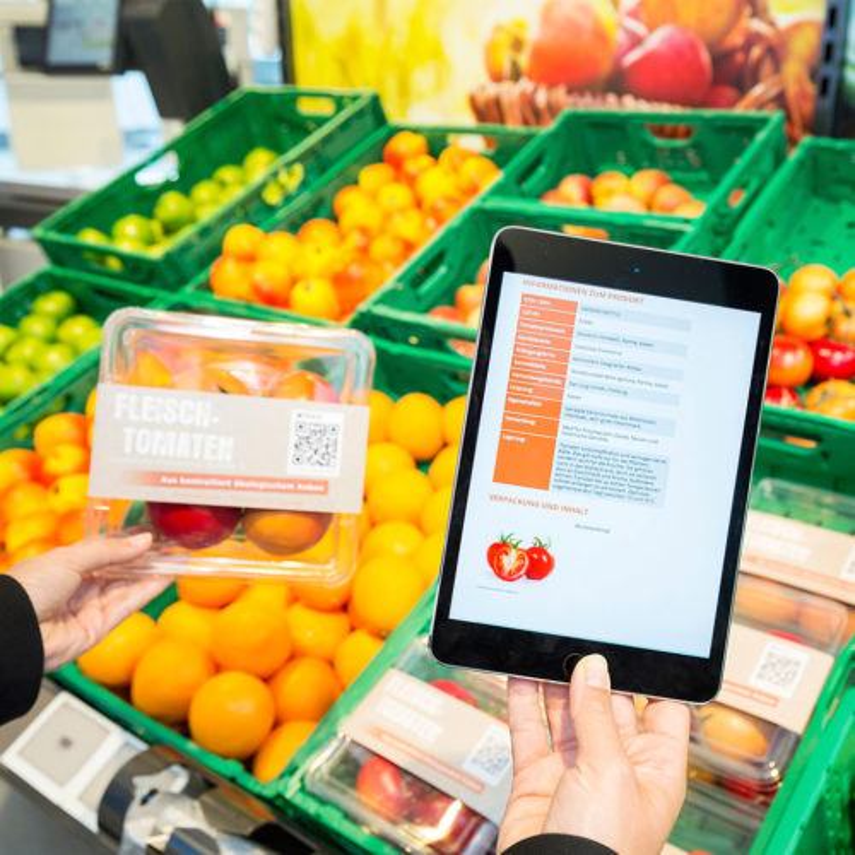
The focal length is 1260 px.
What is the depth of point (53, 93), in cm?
190.4
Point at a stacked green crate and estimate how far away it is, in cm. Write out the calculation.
Location: (199, 159)
Edges: (55, 262), (373, 94)
Size in the image = √((373 − 55)² + (262 − 94)²) = 360 px
True size ≈ 43.8 cm
Depth = focal length × true size ÷ size in the image = 1260 × 43.8 ÷ 360 = 153.3 cm
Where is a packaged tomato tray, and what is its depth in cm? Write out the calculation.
Location: (231, 443)
Edges: (101, 371), (358, 512)
Size in the image = √((358 − 101)² + (512 − 371)²) = 293 px
True size ≈ 17.6 cm
Depth = focal length × true size ÷ size in the image = 1260 × 17.6 ÷ 293 = 75.7 cm
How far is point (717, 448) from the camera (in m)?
0.682
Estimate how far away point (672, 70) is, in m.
1.368
